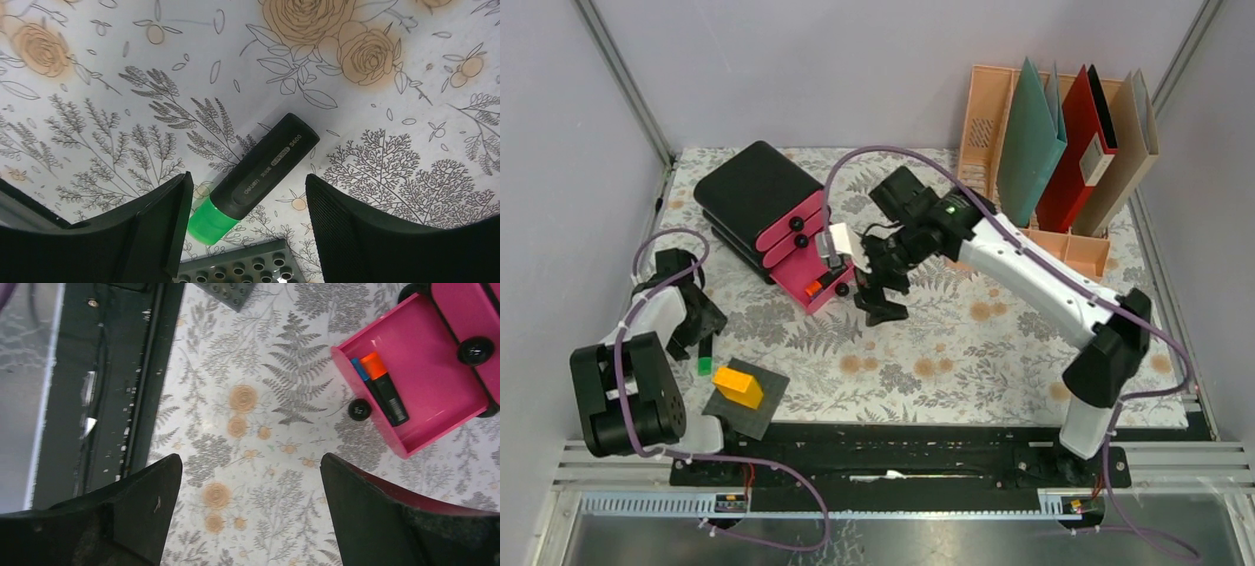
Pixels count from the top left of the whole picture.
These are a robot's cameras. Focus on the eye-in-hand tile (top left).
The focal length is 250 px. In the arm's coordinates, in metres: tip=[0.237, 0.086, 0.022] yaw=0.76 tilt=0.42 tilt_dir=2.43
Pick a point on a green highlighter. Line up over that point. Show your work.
Green highlighter: at (265, 165)
Where the gripper would land: (247, 175)
Error right in the image: about 0.011 m
Error up in the image: about 0.009 m
Image right, in the arm's axes = (cos(yaw), sin(yaw)) = (cos(0.76), sin(0.76)) = (0.725, 0.689)
Image up, in the arm's axes = (-sin(yaw), cos(yaw)) = (-0.689, 0.725)
Move = error right * image right + error up * image up = 0.011 * (0.725, 0.689) + 0.009 * (-0.689, 0.725) = (0.002, 0.014) m
Goal = tip + move = (0.237, 0.086) + (0.002, 0.014) = (0.239, 0.100) m
Length of the move = sqrt(0.002^2 + 0.014^2) = 0.014 m
Lined up before the move (within 0.02 m)? 0.014 < 0.02, so yes
